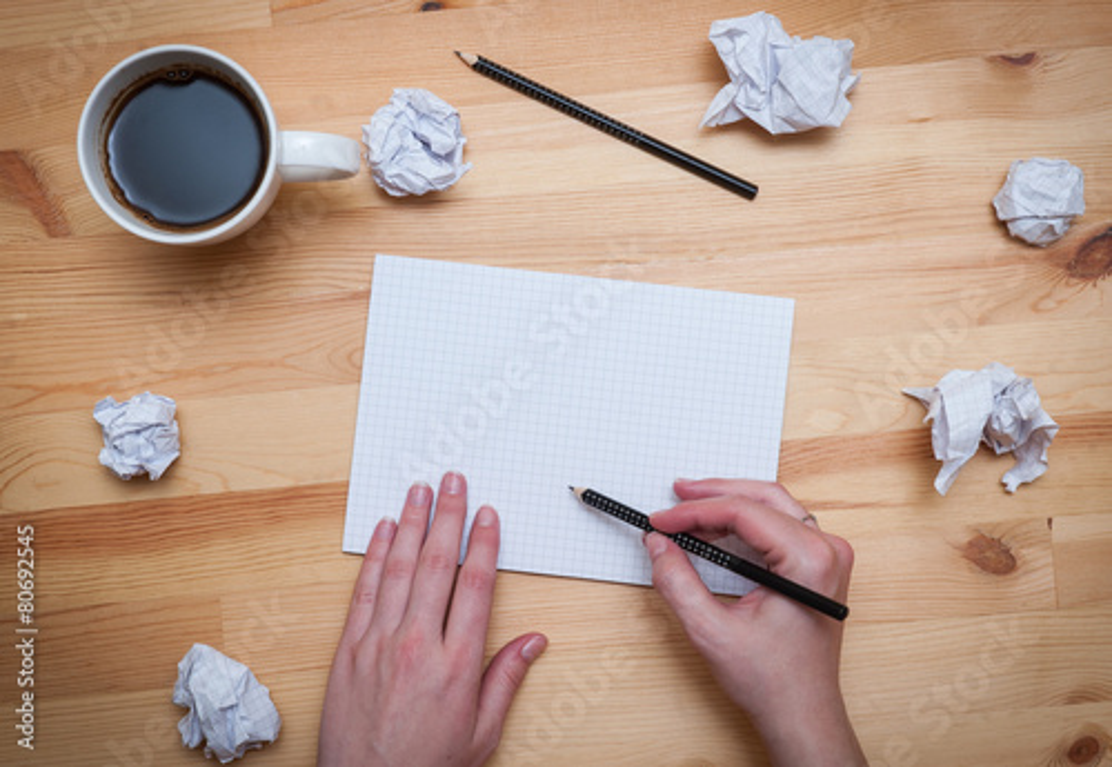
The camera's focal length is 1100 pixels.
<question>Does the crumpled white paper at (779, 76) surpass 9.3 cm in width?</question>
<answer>No.</answer>
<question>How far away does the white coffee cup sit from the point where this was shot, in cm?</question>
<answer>48.0 cm.</answer>
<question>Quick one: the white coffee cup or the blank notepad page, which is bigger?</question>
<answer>The blank notepad page.</answer>
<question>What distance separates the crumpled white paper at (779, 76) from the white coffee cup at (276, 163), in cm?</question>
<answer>24.2 cm.</answer>
